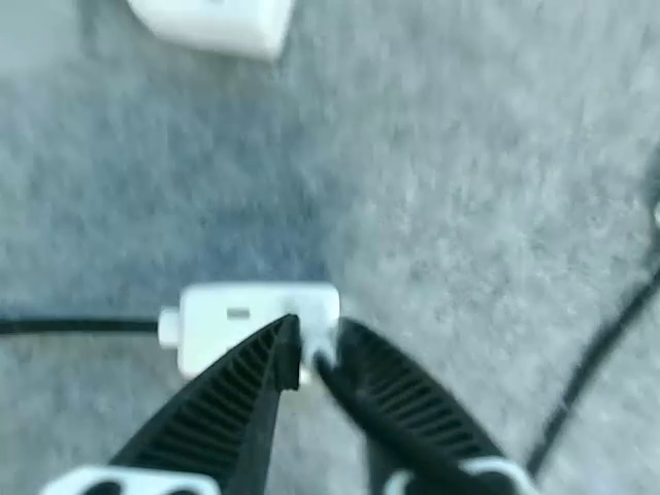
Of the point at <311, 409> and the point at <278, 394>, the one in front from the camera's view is the point at <278, 394>.
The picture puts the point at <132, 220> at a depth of 6.1 inches.
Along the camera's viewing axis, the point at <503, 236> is 6.3 inches out.
